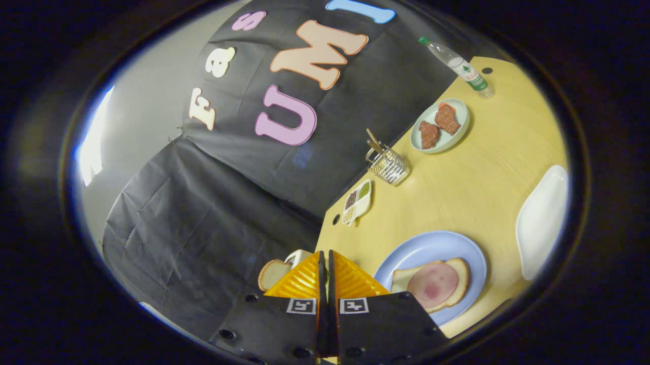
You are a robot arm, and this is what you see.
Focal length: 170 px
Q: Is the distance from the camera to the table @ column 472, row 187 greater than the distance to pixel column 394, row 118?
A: no
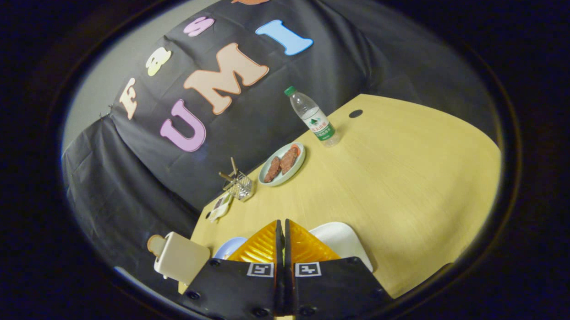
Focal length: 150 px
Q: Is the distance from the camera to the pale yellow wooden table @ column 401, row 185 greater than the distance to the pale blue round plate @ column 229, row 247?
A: no
